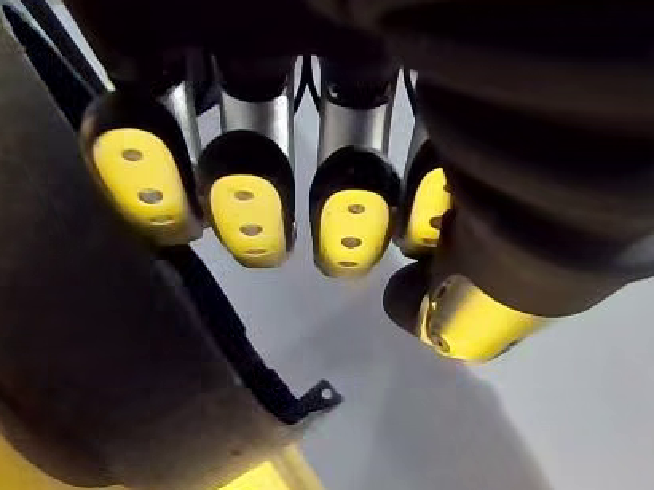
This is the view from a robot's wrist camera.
front-most of the spot at pixel (224, 138), the spot at pixel (450, 176) = The spot at pixel (450, 176).
camera-to-spot at pixel (61, 296) distance = 4.2 inches.
range to the spot at pixel (594, 252) = 2.5 inches.
the spot at pixel (5, 417) ↔ the spot at pixel (217, 200) distance = 2.6 inches.
